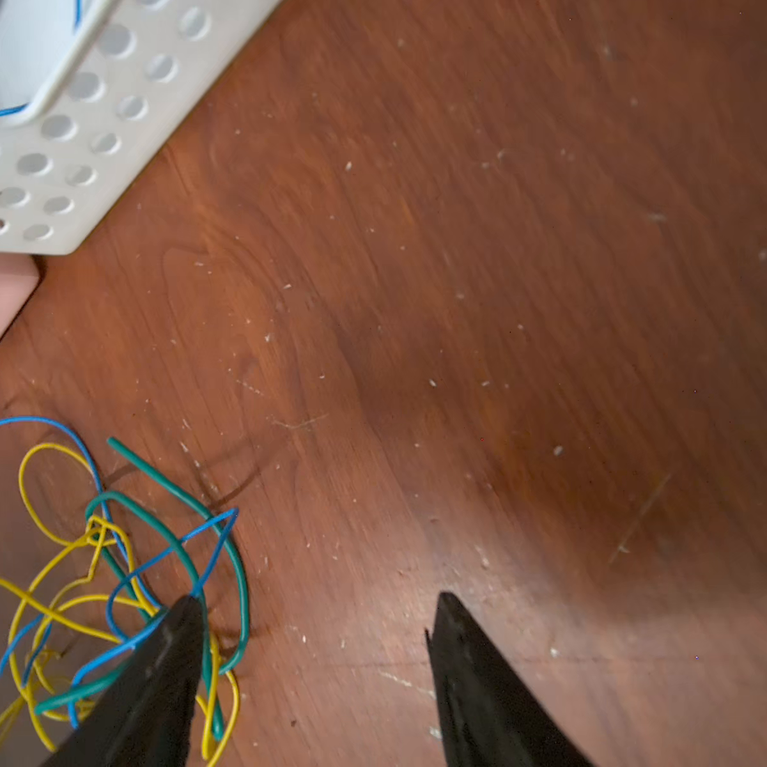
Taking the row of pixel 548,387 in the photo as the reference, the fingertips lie below it.
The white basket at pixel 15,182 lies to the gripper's left.
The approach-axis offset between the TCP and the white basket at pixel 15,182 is 72 millimeters.
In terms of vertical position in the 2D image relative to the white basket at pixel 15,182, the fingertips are further down.
